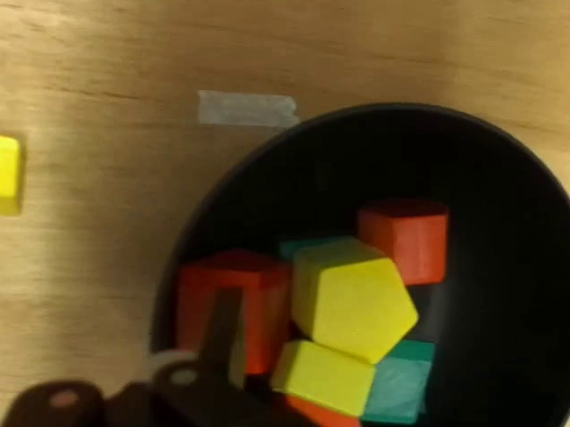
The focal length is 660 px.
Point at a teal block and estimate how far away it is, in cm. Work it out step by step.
Location: (397, 387)
Edges: (388, 423), (409, 339)
Size in the image = sqrt((409 - 388)**2 + (423 - 339)**2) = 87 px
Physical size ~ 3.3 cm
Depth = focal length * physical size / size in the image = 660 * 3.3 / 87 = 25.0 cm
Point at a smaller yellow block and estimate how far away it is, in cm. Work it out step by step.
Location: (325, 377)
Edges: (278, 362), (368, 392)
Size in the image = sqrt((368 - 278)**2 + (392 - 362)**2) = 95 px
Physical size ~ 3.3 cm
Depth = focal length * physical size / size in the image = 660 * 3.3 / 95 = 22.9 cm
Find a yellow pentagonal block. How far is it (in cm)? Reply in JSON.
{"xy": [360, 305], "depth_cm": 22.4}
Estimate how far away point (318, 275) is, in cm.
22.2
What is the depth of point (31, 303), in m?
0.265
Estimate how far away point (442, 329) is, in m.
0.306
